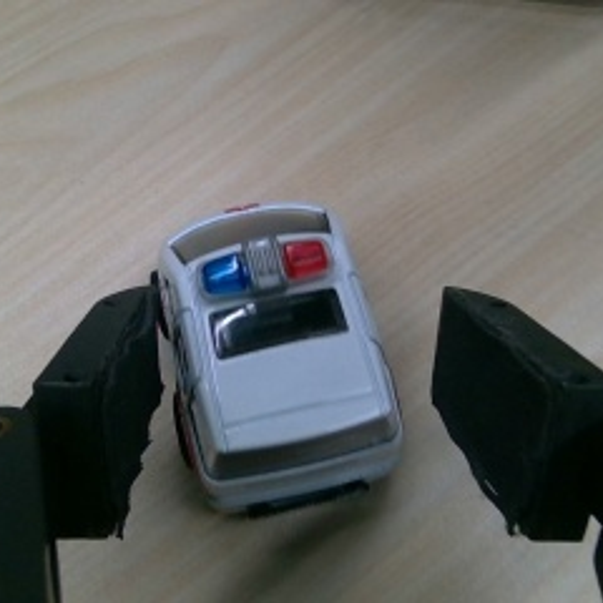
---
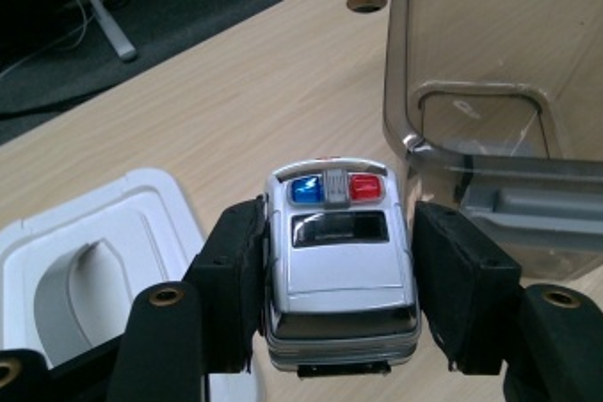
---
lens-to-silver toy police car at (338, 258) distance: 4 in
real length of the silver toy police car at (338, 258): 2 in
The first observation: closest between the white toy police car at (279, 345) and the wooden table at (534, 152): The white toy police car
